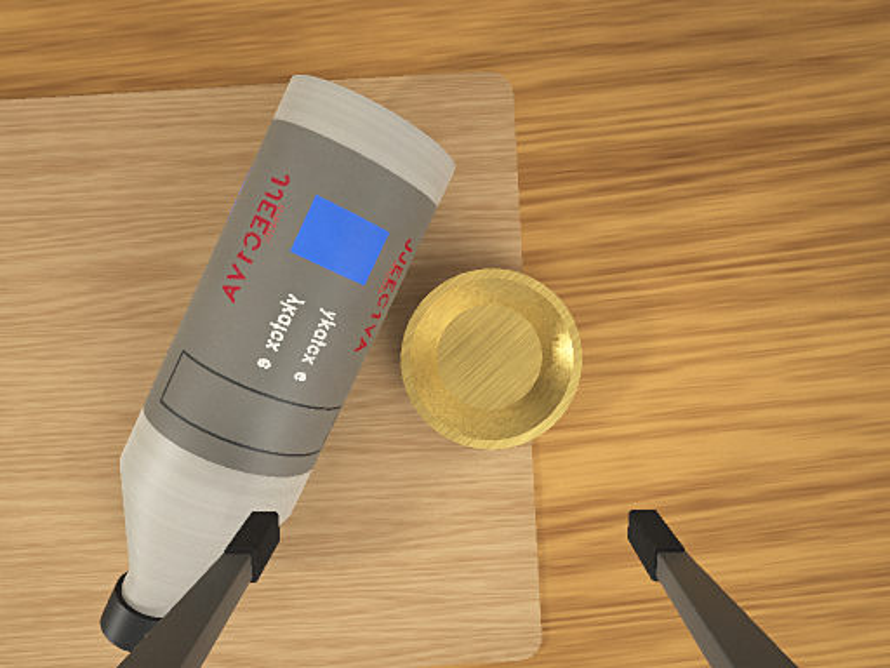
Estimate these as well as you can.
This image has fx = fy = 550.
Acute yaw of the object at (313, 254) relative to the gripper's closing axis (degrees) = 64°
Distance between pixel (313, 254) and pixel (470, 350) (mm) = 83 millimetres
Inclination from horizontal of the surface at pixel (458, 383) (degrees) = 1°
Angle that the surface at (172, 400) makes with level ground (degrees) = 30°
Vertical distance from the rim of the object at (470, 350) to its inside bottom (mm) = 9 millimetres
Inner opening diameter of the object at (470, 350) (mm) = 63 millimetres
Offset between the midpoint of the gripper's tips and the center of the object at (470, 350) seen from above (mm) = 42 millimetres
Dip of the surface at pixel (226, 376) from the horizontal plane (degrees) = 4°
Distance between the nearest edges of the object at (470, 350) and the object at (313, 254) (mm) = 12 millimetres
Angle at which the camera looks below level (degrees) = 86°
